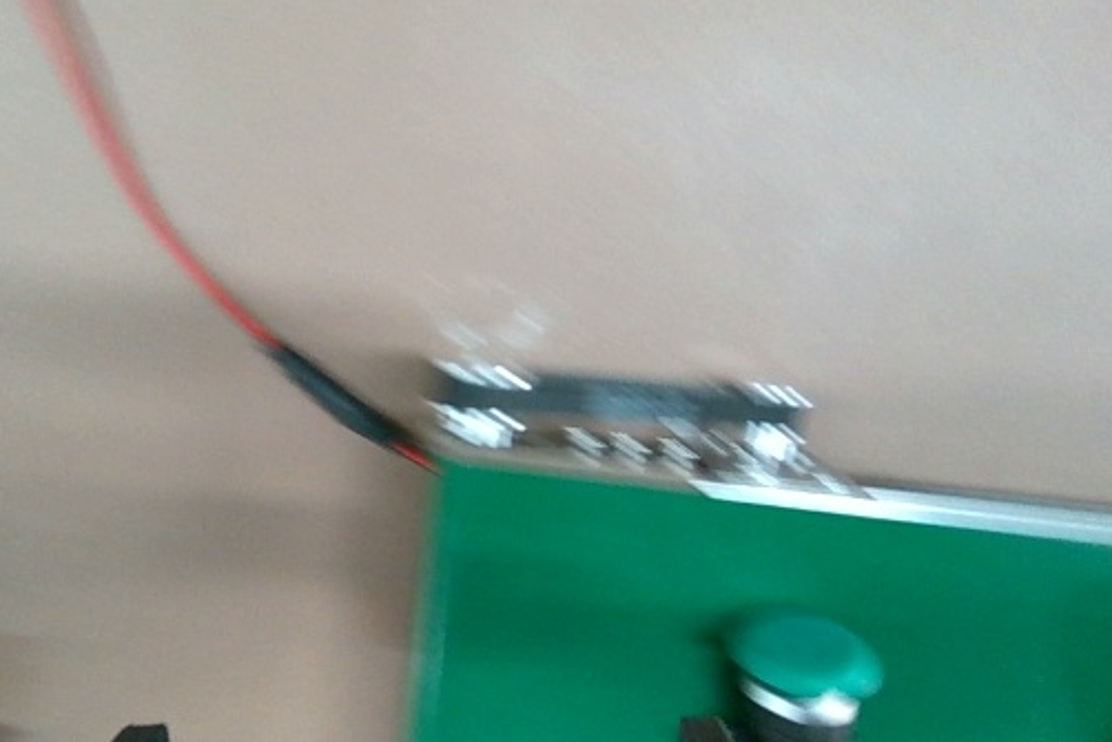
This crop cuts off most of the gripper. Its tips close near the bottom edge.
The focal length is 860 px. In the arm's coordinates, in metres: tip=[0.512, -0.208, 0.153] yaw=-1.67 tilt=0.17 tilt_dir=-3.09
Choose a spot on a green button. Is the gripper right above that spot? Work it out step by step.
Green button: pixel (798, 654)
Where the gripper would land: (440, 540)
Error right in the image ≈ 0.108 m
Error up in the image ≈ -0.037 m
Image right, in the arm's axes = (cos(yaw), sin(yaw)) = (cos(-1.67), sin(-1.67)) = (-0.099, -0.995)
Image up, in the arm's axes = (-sin(yaw), cos(yaw)) = (0.995, -0.099)
Move = error right * image right + error up * image up = 0.108 * (-0.099, -0.995) + (-0.037) * (0.995, -0.099) = (-0.048, -0.104) m
Goal = tip + move = (0.512, -0.208) + (-0.048, -0.104) = (0.464, -0.312) m
Length of the move = sqrt((-0.048)^2 + (-0.104)^2) = 0.115 m
Lined up (within 0.02 m)? 0.115 >= 0.02, so no
